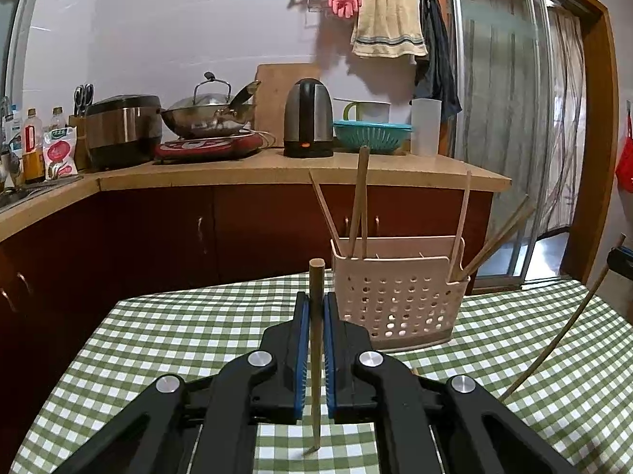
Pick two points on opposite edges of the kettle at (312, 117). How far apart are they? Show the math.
True size ≈ 14.4 cm
Endpoints: (283, 118), (333, 117)
Size in pixels = √((333 - 283)² + (118 - 117)²) = 50 px
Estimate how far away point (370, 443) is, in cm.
24.1
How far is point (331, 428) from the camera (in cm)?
26.1
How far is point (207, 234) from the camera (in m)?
0.721
